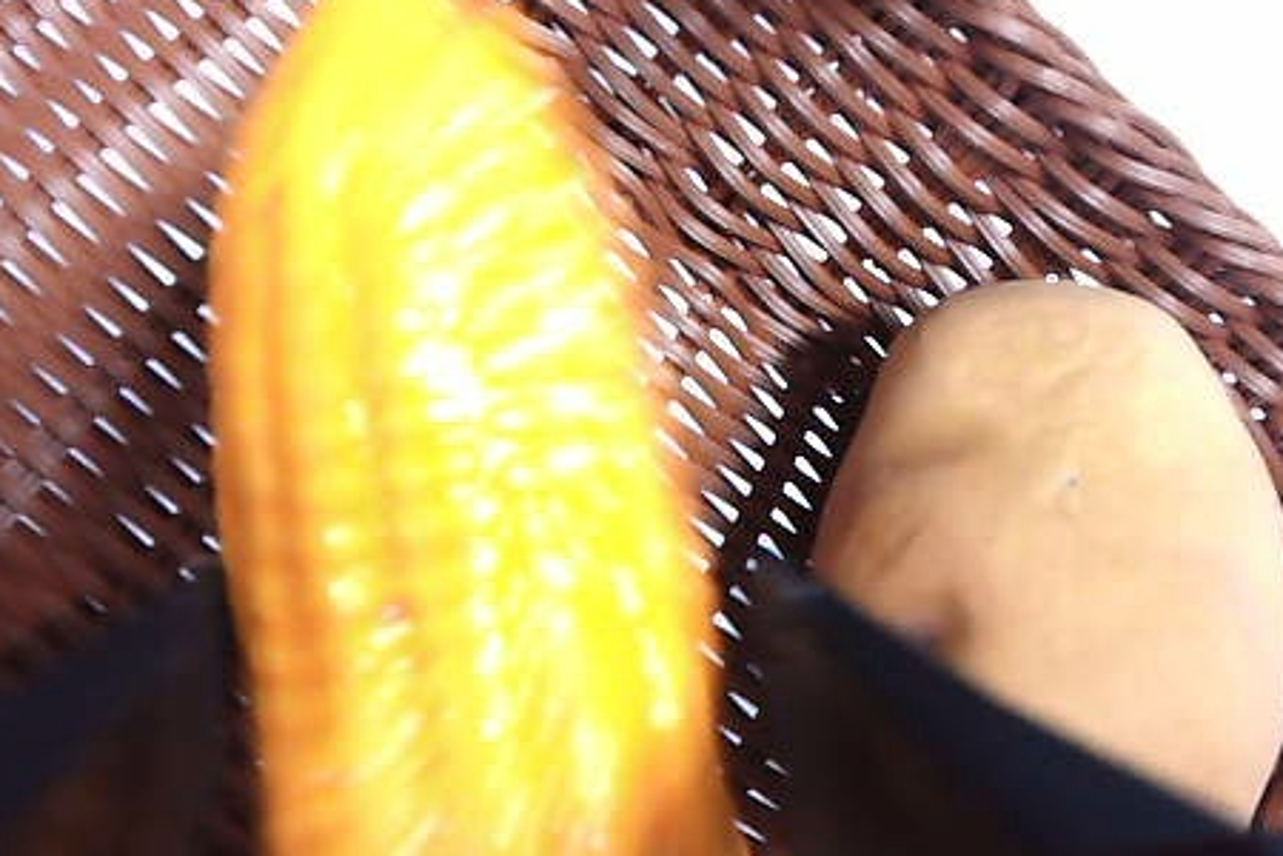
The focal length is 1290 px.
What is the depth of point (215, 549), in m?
0.18
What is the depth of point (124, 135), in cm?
18.9
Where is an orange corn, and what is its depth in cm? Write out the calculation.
Position in the image: (469, 580)
Edge pixels: (220, 512), (671, 462)
Size in pixels = sqrt((671 - 220)^2 + (512 - 462)^2) = 454 px
True size: about 4.2 cm
Distance from the camera = focal length * true size / size in pixels = 1290 * 4.2 / 454 = 11.9 cm
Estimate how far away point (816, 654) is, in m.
0.11
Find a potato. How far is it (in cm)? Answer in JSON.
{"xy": [1053, 503], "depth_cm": 16.6}
